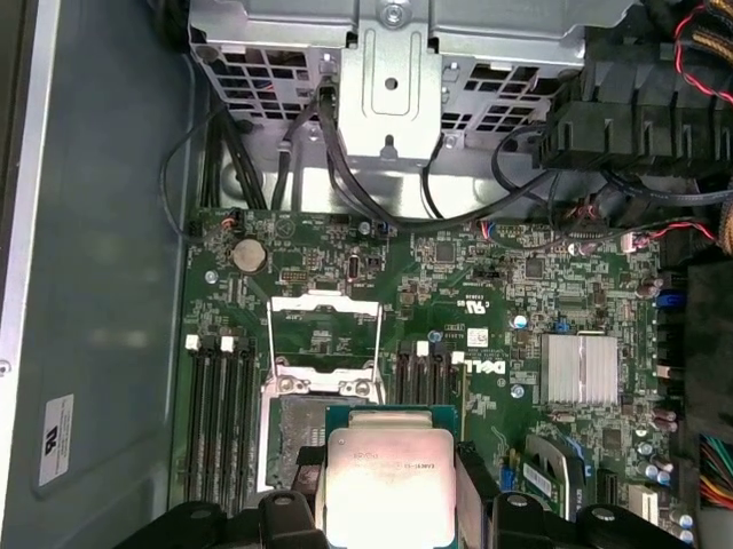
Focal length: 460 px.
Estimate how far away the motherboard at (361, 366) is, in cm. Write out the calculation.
Physical size: about 30.0 cm
Endpoints: (180, 359), (656, 380)
Apparent size = sqrt((656 - 180)^2 + (380 - 359)^2) = 476 px
Depth = focal length * physical size / apparent size = 460 * 30.0 / 476 = 29.0 cm
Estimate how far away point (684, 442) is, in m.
0.27
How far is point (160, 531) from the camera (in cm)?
9.4
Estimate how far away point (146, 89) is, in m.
0.23
